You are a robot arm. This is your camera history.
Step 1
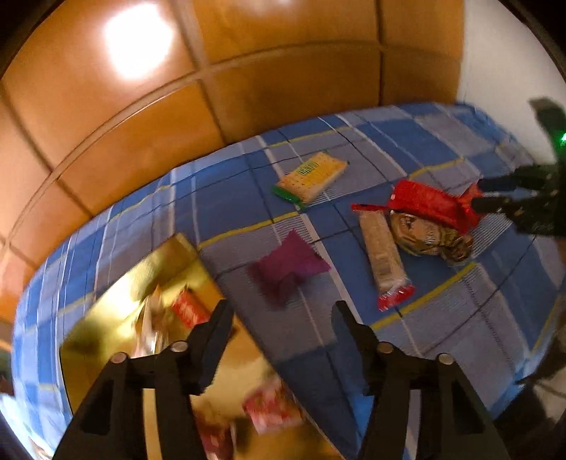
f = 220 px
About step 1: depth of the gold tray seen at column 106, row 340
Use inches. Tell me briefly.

The gold tray seen at column 106, row 340 lies at roughly 8.2in from the camera.

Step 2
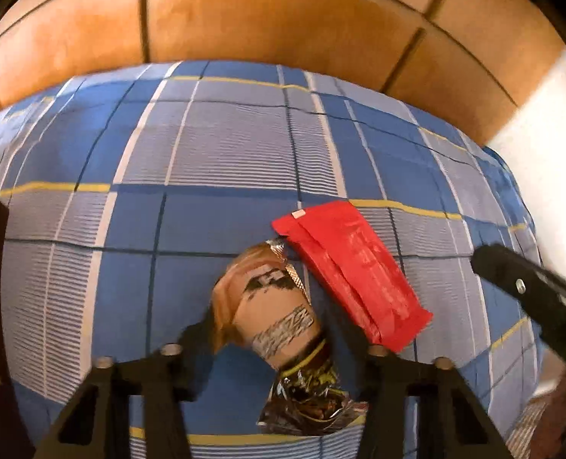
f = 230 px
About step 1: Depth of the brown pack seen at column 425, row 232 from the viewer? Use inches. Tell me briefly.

The depth of the brown pack seen at column 425, row 232 is 7.3in.

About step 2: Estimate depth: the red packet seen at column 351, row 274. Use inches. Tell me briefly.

From the lens, the red packet seen at column 351, row 274 is about 5.4in away.

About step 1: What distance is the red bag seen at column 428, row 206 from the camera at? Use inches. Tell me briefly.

The distance between the lens and the red bag seen at column 428, row 206 is 8.9in.

